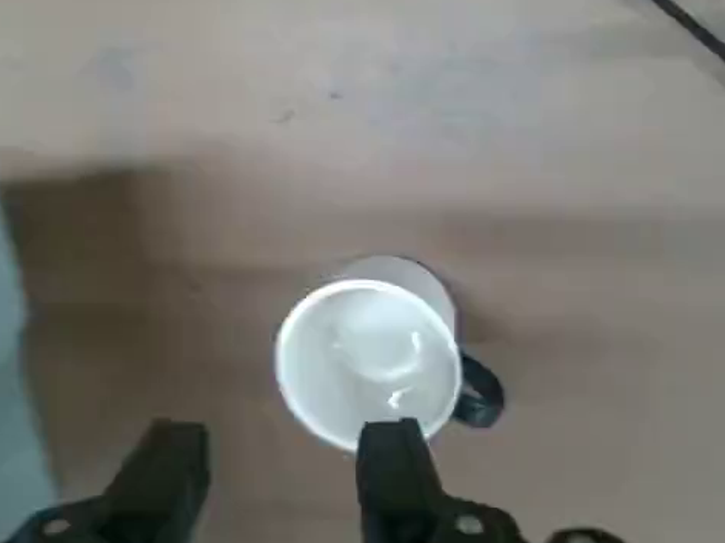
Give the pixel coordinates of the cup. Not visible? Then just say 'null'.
(367, 362)
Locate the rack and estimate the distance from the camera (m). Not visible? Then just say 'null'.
null
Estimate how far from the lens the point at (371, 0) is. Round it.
0.35 meters.
